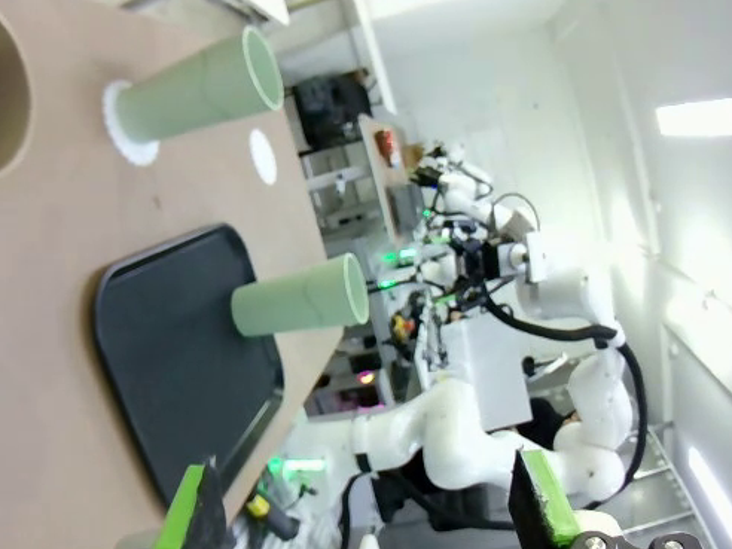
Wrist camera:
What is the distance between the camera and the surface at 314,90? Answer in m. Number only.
3.177

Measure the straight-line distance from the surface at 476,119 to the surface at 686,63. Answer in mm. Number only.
2424

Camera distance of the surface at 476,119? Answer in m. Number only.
4.842

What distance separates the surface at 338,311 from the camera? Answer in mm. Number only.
637

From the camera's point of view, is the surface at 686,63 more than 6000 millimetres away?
No

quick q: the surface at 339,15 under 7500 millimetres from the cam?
Yes

